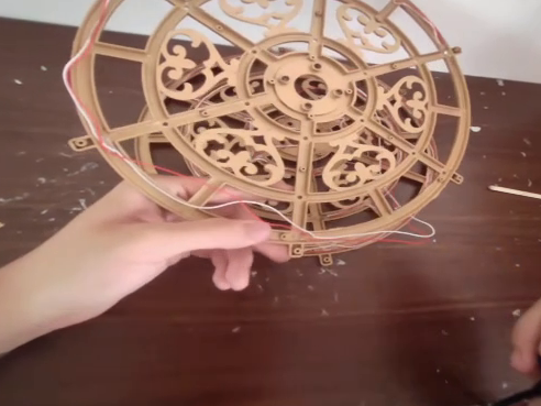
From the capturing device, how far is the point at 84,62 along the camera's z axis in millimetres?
189

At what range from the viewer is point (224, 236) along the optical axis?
0.192 meters

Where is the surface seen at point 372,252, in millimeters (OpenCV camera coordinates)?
(81, 51, 279)

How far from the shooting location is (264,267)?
10.51 inches

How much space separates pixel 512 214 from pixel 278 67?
274 mm

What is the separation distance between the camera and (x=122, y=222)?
187 millimetres

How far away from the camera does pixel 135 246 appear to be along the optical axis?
18.1 cm

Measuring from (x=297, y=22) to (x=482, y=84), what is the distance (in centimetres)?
27.6

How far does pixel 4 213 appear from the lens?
10.64 inches

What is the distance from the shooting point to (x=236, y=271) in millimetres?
209

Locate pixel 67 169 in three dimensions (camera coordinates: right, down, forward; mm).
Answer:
(-148, -35, 282)

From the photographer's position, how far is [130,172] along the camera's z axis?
7.80 inches

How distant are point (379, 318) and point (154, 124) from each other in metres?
0.229

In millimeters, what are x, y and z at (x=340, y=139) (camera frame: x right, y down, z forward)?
(46, -55, 222)

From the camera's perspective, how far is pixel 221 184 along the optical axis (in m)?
0.206

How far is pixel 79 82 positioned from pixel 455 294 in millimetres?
314
